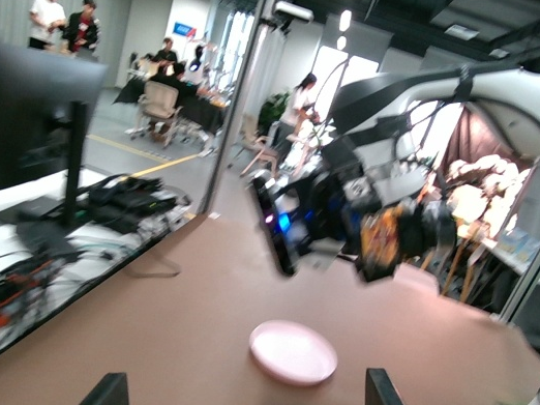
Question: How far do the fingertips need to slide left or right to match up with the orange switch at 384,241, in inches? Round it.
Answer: Right by 6 in.

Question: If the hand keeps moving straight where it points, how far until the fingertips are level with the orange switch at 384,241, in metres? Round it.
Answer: Around 0.32 m.

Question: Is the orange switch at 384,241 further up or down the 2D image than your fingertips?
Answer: Up.

